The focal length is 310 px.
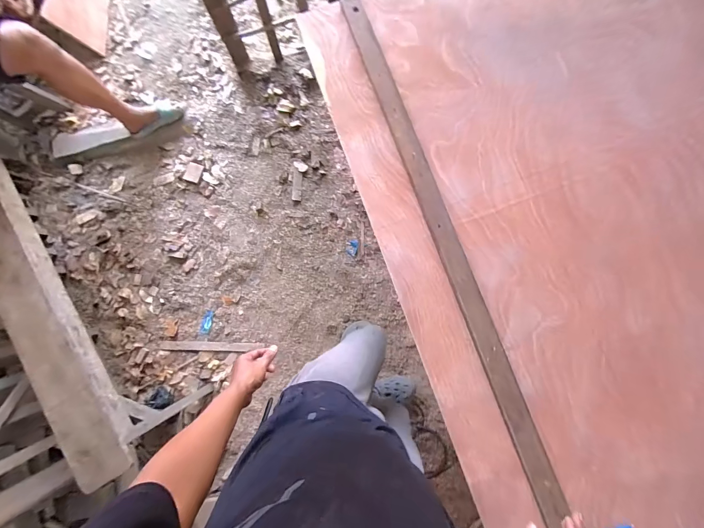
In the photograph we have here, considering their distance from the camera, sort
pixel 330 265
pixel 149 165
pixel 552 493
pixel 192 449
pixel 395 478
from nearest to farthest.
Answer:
pixel 395 478 → pixel 192 449 → pixel 552 493 → pixel 330 265 → pixel 149 165

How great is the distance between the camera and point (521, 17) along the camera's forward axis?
78.7 cm

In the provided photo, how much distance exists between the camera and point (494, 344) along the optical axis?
661 mm

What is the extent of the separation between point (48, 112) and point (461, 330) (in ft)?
6.847

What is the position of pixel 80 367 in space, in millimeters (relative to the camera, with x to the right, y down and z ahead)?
(-833, 316, 961)

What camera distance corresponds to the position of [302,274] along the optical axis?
145.7 cm

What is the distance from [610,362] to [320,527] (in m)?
0.712

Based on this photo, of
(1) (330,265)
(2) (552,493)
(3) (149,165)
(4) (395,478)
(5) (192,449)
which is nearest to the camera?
(4) (395,478)

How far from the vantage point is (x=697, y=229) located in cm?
68.9

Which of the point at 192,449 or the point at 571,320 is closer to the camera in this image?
the point at 192,449

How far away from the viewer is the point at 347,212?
146.4 centimetres

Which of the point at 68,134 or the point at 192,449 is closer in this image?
the point at 192,449

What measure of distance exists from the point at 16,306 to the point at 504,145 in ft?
5.044

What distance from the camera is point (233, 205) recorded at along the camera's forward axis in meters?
1.532

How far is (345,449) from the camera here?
0.339 m

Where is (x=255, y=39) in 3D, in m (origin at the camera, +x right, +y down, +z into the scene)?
(-0.461, -1.074, 1.499)

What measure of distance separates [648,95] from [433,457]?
1.421m

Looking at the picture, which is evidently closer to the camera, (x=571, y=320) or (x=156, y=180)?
(x=571, y=320)

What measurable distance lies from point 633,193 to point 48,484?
188.5 centimetres

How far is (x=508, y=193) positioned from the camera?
0.719 m

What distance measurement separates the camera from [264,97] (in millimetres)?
1504

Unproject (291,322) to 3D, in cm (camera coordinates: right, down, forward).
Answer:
(-27.7, 27.0, 144.1)

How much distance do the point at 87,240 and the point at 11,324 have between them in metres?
0.650
